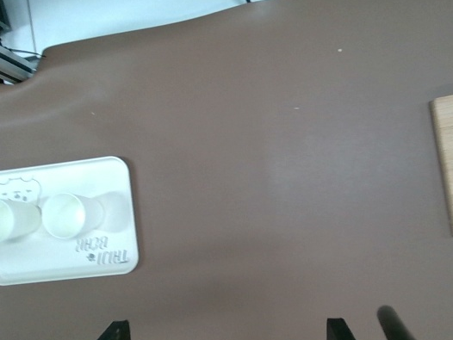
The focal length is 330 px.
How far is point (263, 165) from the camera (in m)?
0.60
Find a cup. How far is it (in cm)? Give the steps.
Position in the image: (0, 220)
Edge pixels: (6, 200), (6, 239)
Size in the image = 239 - 200 = 39 px
Real size ≈ 7.0 cm
Depth = focal length · real size / size in the image = 330 · 7.0 / 39 = 59.2 cm
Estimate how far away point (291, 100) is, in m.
0.60
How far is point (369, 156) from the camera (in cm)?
58.5
